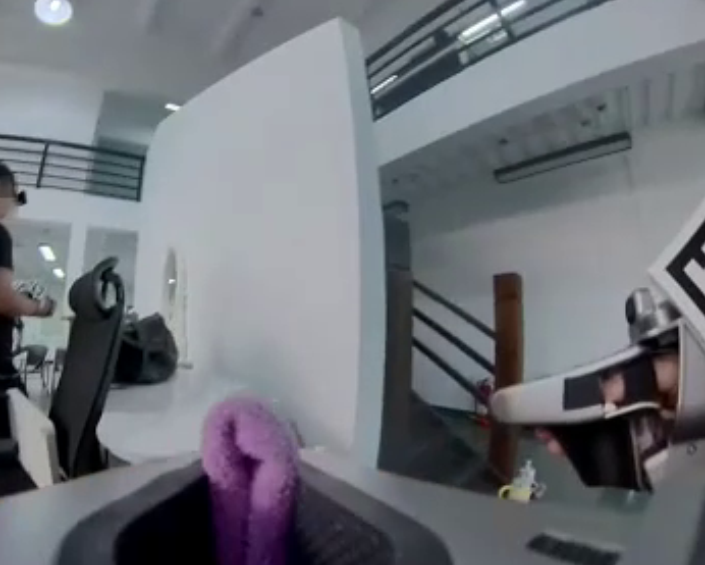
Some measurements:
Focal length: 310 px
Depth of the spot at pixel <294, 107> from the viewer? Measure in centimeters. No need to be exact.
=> 106
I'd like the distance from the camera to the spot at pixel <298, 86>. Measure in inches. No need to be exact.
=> 42
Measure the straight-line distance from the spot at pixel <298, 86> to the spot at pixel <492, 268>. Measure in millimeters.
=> 2483
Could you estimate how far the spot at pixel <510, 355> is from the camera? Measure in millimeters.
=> 1691
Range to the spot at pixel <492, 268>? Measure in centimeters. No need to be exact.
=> 297
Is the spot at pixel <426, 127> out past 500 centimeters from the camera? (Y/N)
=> N
